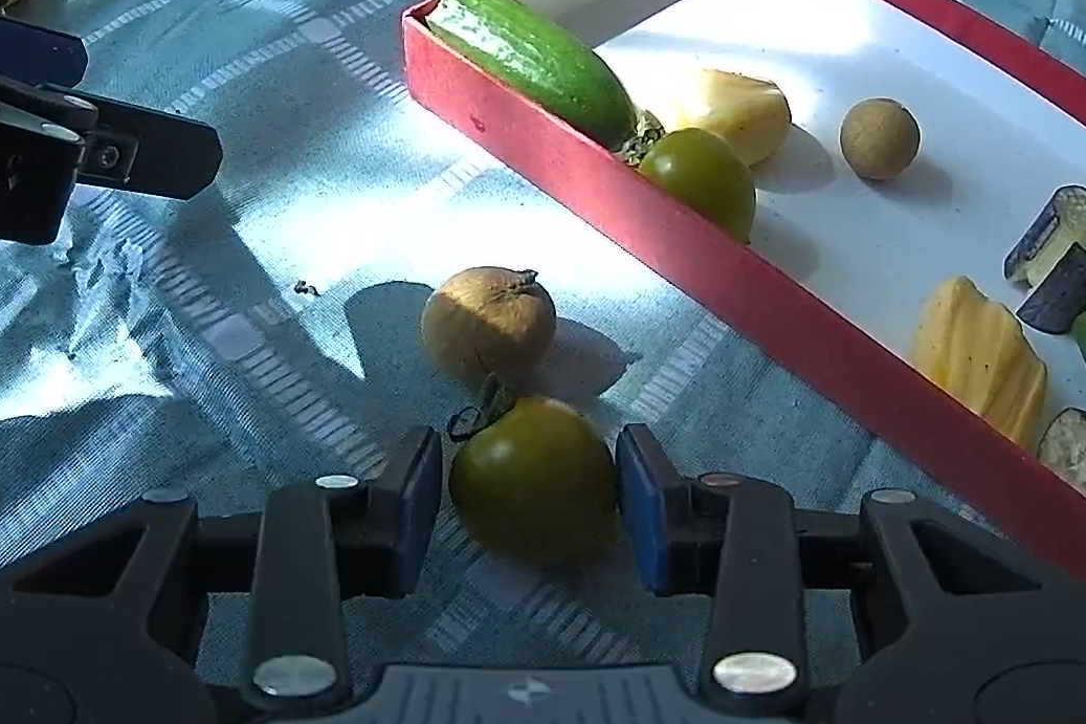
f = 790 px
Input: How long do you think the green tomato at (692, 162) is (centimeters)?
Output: 3.2 cm or so.
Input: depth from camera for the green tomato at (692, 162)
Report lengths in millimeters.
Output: I'd say 203 mm.
